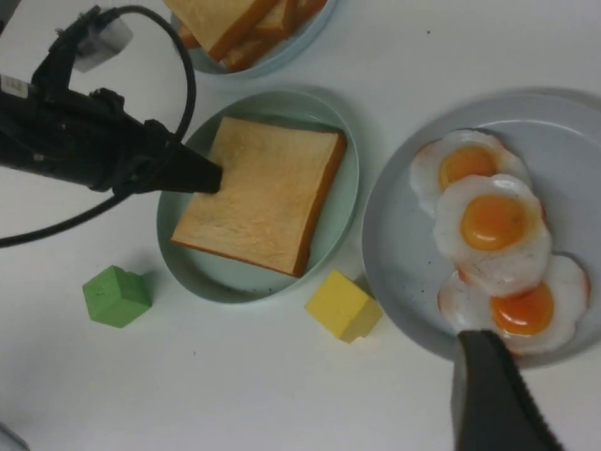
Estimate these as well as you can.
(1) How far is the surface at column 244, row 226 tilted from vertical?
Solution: 89 degrees
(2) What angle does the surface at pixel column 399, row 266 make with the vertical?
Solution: 81 degrees
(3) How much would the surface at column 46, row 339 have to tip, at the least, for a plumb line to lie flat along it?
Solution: 90 degrees
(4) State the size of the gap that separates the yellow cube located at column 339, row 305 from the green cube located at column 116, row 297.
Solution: 17 centimetres
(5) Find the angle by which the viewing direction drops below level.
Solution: 55 degrees
